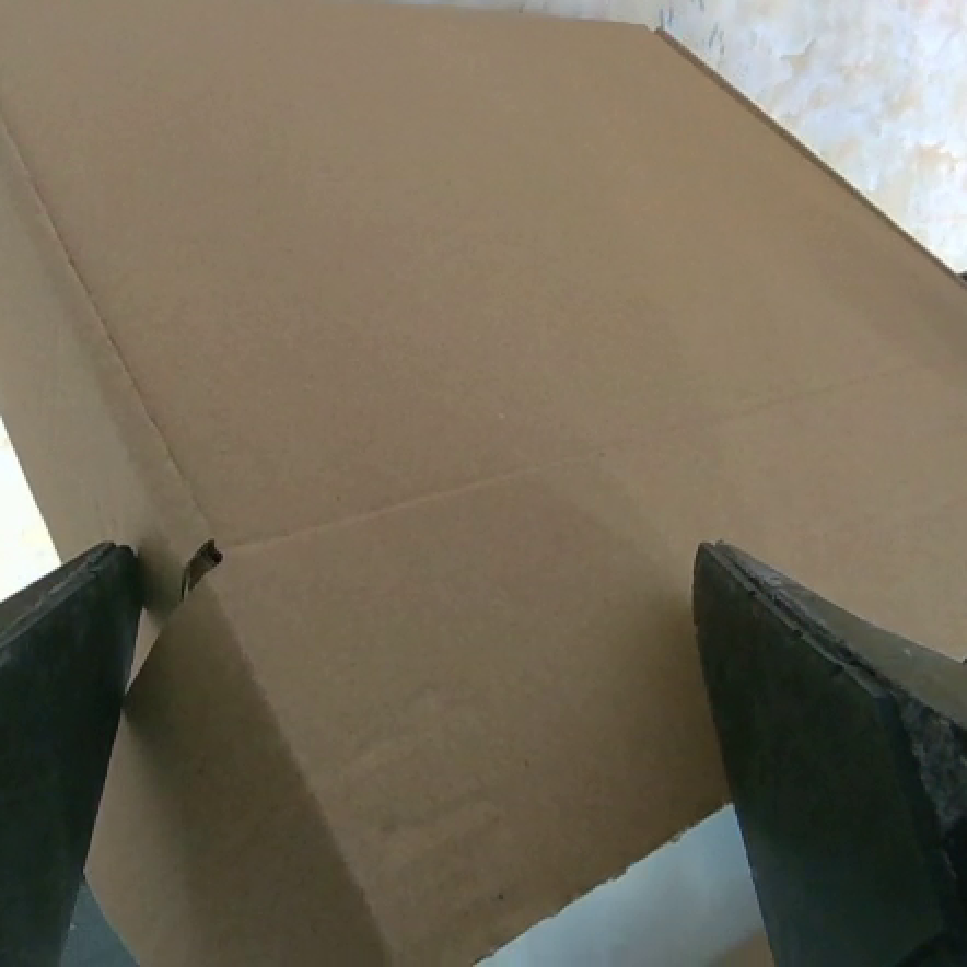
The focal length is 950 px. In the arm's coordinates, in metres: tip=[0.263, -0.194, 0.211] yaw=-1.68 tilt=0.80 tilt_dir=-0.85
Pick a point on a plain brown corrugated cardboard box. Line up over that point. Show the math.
Plain brown corrugated cardboard box: at (451, 327)
Spot straight below the gripper: (417, 564)
Gap right in the picture ~ 0.030 m
Gap up in the picture ~ 0.030 m
Picture right, in the arm's axes = (cos(yaw), sin(yaw)) = (cos(-1.68), sin(-1.68)) = (-0.109, -0.994)
Picture up, in the arm's axes = (-sin(yaw), cos(yaw)) = (0.994, -0.109)
Move = gap right * picture right + gap up * picture up = 0.030 * (-0.109, -0.994) + 0.030 * (0.994, -0.109) = (0.027, -0.033) m
Goal = tip + move = (0.263, -0.194) + (0.027, -0.033) = (0.290, -0.227) m
Distance to move = sqrt(0.027**2 + (-0.033)**2) = 0.043 m
Lined up before moving (within 0.02 m)? 0.043 >= 0.02, so no
